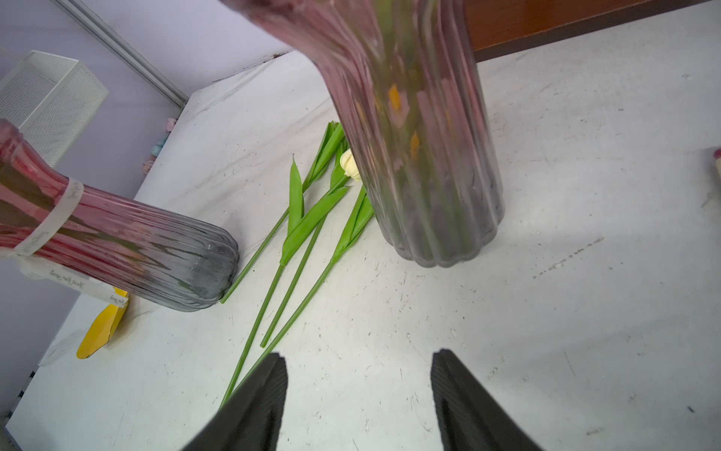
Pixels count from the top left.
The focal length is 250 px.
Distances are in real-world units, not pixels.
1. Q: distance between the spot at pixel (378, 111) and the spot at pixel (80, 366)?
579 millimetres
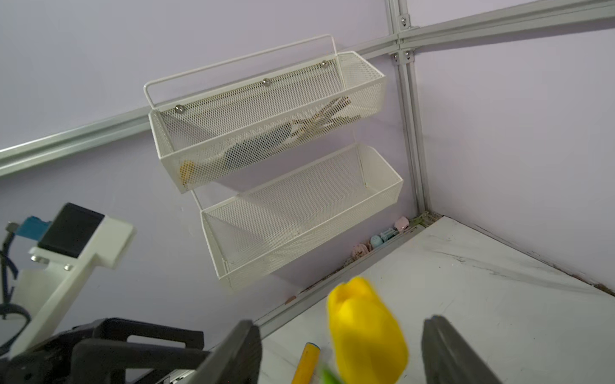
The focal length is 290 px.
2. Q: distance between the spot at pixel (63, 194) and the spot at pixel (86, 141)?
85 millimetres
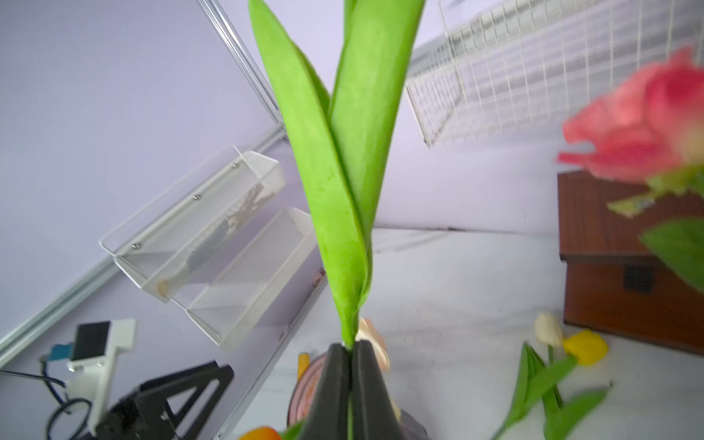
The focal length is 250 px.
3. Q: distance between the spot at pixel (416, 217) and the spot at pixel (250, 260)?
454 millimetres
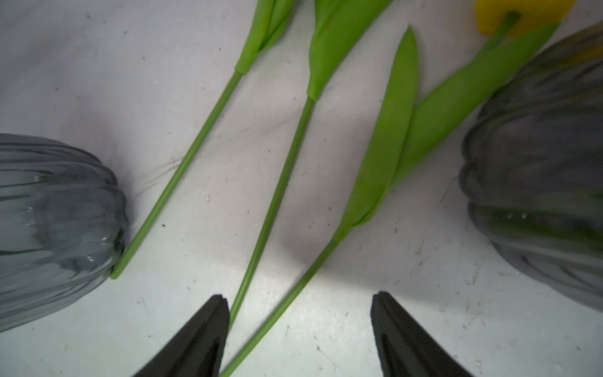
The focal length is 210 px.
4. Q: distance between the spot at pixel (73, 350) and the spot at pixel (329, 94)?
258 millimetres
